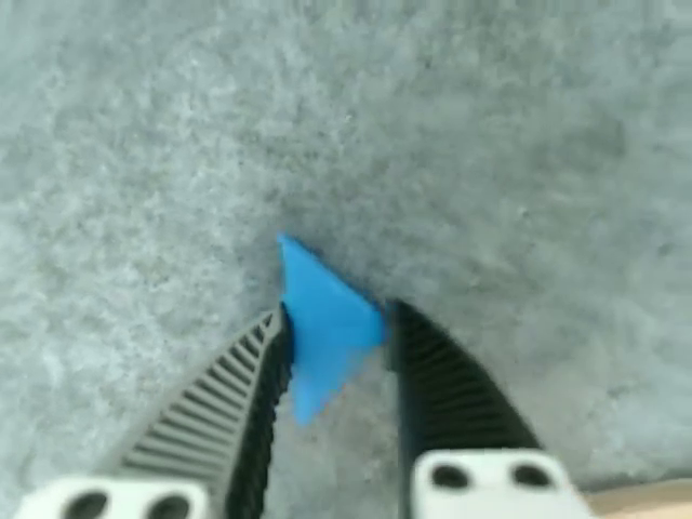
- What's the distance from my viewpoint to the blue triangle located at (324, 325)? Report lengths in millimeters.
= 116
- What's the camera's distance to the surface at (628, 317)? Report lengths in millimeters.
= 129
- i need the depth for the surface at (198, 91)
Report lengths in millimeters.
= 102
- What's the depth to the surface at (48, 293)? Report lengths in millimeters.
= 113
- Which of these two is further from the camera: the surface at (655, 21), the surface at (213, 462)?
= surface at (655, 21)
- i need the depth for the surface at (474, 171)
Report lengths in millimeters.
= 113
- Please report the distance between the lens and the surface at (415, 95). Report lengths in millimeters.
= 107
